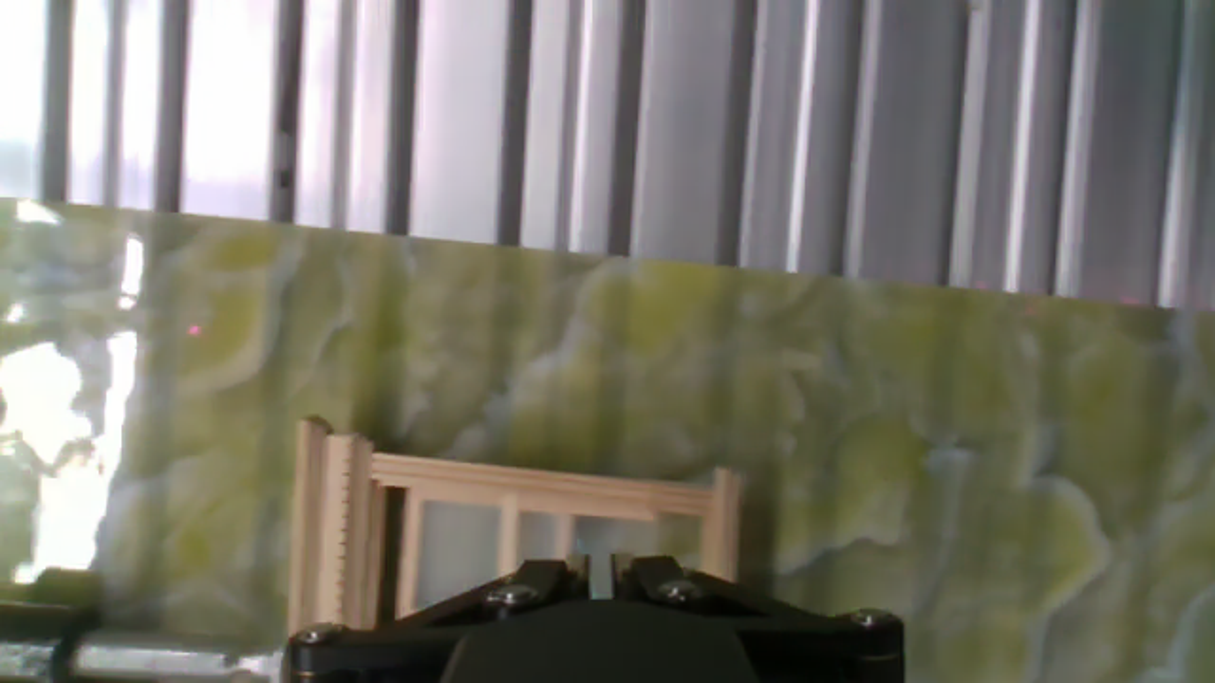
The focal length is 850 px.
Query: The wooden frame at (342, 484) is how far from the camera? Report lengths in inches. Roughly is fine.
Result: 11 inches
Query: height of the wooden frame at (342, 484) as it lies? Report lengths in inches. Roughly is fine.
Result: 1 inch
